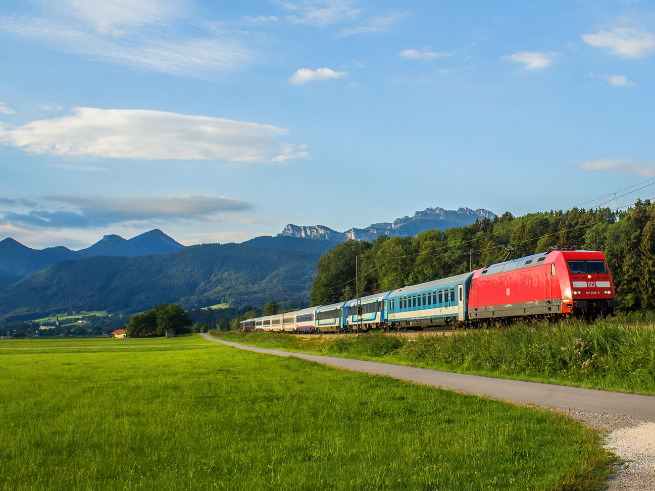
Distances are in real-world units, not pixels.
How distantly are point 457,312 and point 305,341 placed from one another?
39.2 feet

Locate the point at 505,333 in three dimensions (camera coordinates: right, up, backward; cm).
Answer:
(636, -314, -2030)

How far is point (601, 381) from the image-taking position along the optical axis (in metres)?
14.0

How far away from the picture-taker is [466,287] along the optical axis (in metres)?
36.4

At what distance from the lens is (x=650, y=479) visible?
617 centimetres

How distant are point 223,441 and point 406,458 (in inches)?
110

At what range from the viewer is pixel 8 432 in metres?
9.34

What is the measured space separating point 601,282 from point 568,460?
2232cm

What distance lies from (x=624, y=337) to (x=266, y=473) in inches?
468

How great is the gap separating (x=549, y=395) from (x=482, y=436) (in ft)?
16.5

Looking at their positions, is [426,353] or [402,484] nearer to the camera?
[402,484]

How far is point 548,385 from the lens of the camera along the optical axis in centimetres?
1439

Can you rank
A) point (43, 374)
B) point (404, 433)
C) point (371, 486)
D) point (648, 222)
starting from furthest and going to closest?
point (648, 222), point (43, 374), point (404, 433), point (371, 486)

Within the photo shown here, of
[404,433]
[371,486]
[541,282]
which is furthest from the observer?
[541,282]

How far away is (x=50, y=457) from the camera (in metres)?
7.72

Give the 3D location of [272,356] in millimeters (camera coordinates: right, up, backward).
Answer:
(-2991, -6098, -31921)

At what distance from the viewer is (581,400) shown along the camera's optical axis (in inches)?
458

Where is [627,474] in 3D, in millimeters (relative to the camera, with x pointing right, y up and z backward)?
(3410, -2603, -6416)

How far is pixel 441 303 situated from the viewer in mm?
39610

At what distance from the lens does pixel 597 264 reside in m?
27.2

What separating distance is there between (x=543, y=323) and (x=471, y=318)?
49.6 ft

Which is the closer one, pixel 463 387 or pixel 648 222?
pixel 463 387

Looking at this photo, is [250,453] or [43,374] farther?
[43,374]
